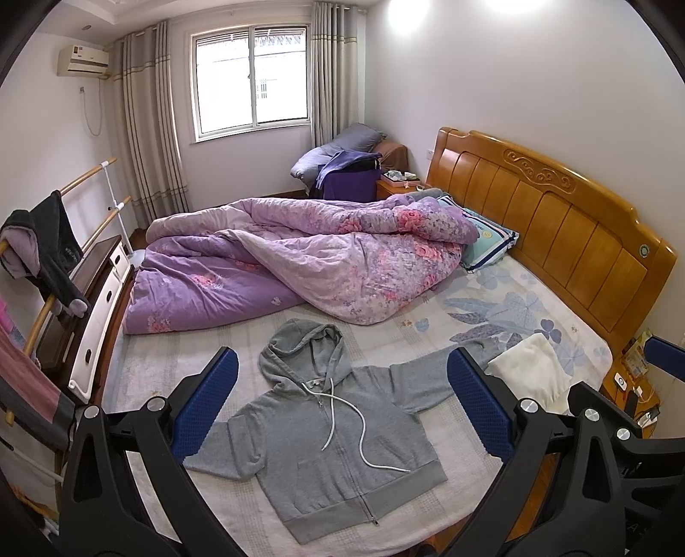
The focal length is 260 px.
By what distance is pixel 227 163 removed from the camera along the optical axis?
279.5cm

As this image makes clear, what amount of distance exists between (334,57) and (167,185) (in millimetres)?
2531

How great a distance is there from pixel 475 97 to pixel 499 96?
22.7 centimetres

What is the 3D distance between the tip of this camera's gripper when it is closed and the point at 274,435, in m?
0.670

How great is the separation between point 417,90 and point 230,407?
262.9 centimetres

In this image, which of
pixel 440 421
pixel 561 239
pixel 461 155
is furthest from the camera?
pixel 461 155

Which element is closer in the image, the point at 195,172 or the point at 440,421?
the point at 440,421

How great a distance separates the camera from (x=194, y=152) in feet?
8.340

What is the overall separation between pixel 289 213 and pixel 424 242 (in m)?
0.716

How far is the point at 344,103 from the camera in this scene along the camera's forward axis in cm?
276.5

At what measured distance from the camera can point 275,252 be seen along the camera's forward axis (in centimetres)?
103.0

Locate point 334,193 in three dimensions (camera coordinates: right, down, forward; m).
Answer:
(-0.074, -0.741, 2.270)

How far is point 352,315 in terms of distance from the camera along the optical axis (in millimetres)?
977

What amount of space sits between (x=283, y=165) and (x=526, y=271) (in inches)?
115.60

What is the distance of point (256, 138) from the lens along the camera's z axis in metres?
2.764

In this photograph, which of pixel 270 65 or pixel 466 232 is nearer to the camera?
pixel 466 232

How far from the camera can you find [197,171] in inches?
105.75

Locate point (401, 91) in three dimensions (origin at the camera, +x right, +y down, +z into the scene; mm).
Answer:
(591, -1838, 2096)

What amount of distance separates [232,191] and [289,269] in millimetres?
2554

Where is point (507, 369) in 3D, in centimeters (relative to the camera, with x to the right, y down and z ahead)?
(48.6, 27.3, 62.6)

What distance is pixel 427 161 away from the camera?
2.119 metres

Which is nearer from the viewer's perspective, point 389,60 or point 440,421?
point 440,421

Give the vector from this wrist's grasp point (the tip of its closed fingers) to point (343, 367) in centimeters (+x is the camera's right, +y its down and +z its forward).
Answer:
(0.3, 26.2, 68.8)

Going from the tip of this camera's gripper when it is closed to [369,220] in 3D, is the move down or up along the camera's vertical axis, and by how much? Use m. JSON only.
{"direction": "up", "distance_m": 0.291}

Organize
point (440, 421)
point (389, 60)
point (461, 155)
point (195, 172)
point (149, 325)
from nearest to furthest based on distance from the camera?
point (440, 421) < point (149, 325) < point (461, 155) < point (389, 60) < point (195, 172)

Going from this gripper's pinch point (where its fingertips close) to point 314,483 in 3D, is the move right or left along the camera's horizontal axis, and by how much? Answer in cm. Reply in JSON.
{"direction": "left", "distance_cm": 7.0}

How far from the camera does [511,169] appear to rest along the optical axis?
1221mm
